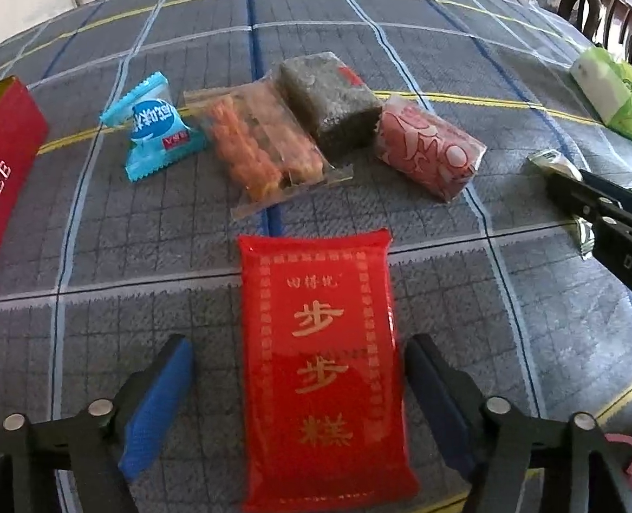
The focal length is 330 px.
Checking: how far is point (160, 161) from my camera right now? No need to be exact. Around 15 cm.
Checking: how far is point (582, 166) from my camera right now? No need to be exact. Around 18 cm.
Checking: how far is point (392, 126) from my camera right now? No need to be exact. Around 14 cm.
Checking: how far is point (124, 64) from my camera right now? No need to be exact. Around 20 cm.
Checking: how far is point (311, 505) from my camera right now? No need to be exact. Around 9 cm.
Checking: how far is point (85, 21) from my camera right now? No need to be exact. Around 26 cm.
